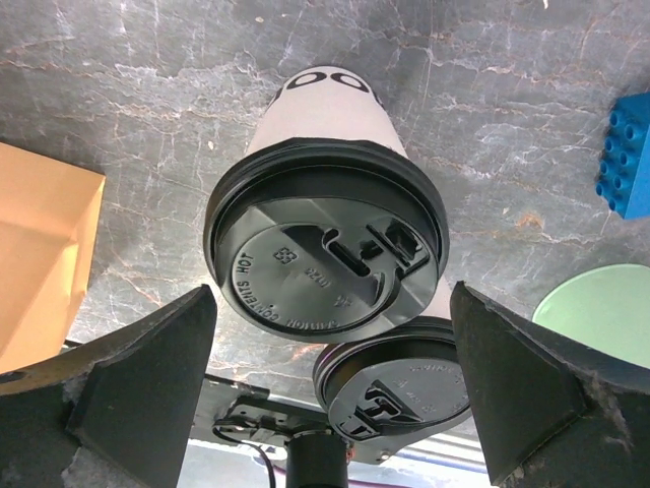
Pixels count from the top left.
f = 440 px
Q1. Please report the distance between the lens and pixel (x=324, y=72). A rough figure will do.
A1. 21cm

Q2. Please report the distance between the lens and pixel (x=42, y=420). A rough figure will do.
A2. 6cm

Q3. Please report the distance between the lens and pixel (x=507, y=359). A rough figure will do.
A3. 10cm

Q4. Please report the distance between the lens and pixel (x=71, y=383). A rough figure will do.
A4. 7cm

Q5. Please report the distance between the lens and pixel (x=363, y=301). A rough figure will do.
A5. 16cm

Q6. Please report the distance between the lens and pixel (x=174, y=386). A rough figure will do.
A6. 11cm

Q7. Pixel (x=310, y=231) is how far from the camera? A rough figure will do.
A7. 14cm

